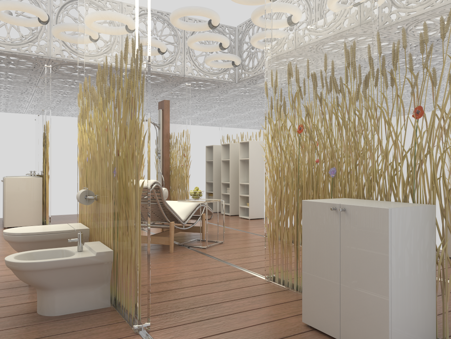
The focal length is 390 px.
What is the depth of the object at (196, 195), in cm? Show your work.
Edge pixels: (189, 192), (203, 192)
True size ≈ 16.8 cm
Apparent size = 203 - 189 = 14 px
Depth = focal length * true size / apparent size = 390 * 16.8 / 14 = 468.0 cm
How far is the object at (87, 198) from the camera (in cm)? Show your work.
Edge pixels: (76, 197), (96, 197)
True size ≈ 15.5 cm
Apparent size = 96 - 76 = 20 px
Depth = focal length * true size / apparent size = 390 * 15.5 / 20 = 302.2 cm
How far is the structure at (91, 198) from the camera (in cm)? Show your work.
Edge pixels: (85, 196), (97, 197)
True size ≈ 9.4 cm
Apparent size = sqrt((97 - 85)^2 + (197 - 196)^2) = 12 px
Depth = focal length * true size / apparent size = 390 * 9.4 / 12 = 305.5 cm
